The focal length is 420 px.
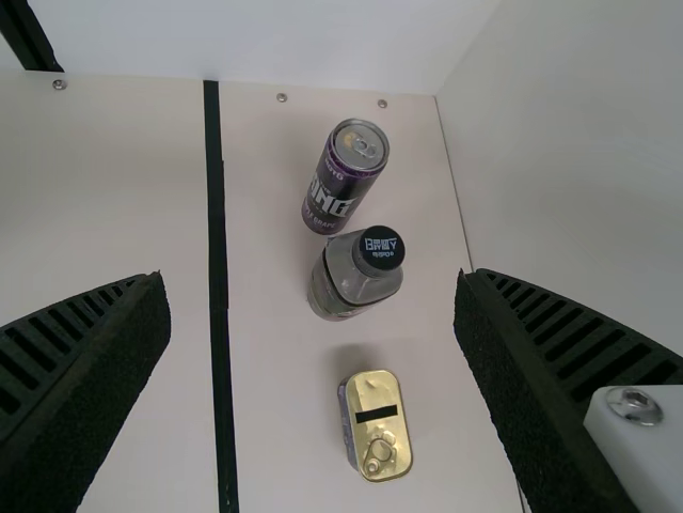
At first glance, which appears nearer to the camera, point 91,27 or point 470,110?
point 91,27

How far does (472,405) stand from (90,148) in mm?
520

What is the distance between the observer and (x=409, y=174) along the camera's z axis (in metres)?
0.558

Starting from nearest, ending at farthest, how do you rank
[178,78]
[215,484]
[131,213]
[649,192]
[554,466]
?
[554,466]
[649,192]
[215,484]
[131,213]
[178,78]

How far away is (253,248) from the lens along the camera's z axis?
47.3 centimetres

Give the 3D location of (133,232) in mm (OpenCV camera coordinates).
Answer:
(-223, -25, 446)

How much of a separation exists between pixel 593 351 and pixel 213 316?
0.408 metres

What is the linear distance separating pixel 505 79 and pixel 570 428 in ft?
1.593

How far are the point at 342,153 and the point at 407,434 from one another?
10.75 inches

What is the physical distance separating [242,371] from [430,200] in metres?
0.315

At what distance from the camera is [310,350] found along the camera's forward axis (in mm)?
454

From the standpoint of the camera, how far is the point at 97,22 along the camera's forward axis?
0.431m

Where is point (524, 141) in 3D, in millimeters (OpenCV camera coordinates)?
(195, -122, 445)

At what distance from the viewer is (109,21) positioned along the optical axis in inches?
16.96

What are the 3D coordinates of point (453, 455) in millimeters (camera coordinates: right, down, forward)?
(121, 219, 457)

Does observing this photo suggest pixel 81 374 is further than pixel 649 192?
No

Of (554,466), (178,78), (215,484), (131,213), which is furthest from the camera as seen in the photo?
(178,78)

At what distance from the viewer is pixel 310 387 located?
44.2 centimetres

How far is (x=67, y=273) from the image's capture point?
41.7cm

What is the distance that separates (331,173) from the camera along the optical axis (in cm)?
38.1

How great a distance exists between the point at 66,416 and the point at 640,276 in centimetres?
38.7

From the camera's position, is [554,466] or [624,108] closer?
[554,466]

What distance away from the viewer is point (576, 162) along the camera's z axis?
0.384 m
